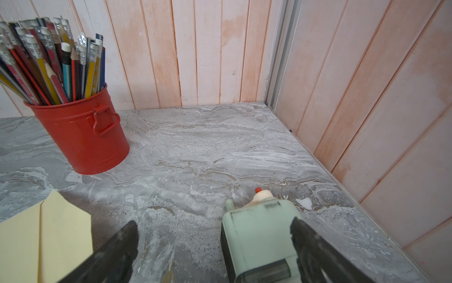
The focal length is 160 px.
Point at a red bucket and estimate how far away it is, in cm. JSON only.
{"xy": [82, 126], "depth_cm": 21.9}
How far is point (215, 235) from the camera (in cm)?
19.7
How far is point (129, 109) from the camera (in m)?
0.462
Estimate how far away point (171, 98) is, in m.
0.465
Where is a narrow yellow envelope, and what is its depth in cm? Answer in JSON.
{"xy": [41, 255], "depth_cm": 17.7}
